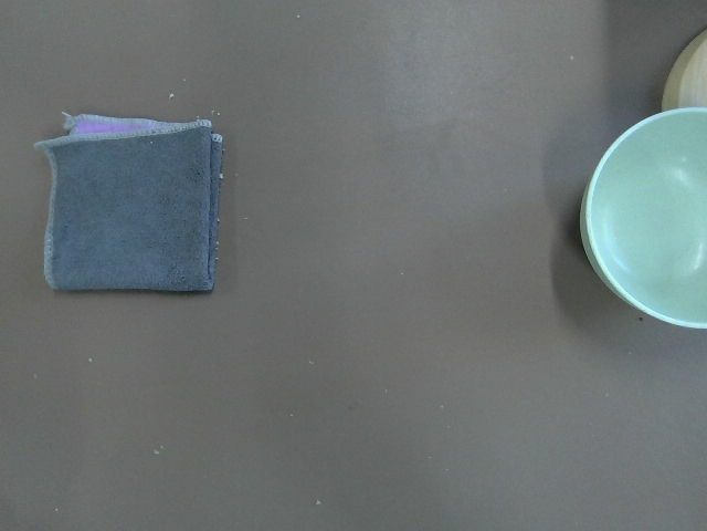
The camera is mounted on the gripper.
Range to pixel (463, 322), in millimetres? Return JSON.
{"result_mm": 364}
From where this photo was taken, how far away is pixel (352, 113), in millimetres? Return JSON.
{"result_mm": 380}
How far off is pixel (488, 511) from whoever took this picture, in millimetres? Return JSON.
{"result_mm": 354}
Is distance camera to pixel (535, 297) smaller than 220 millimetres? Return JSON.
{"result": false}
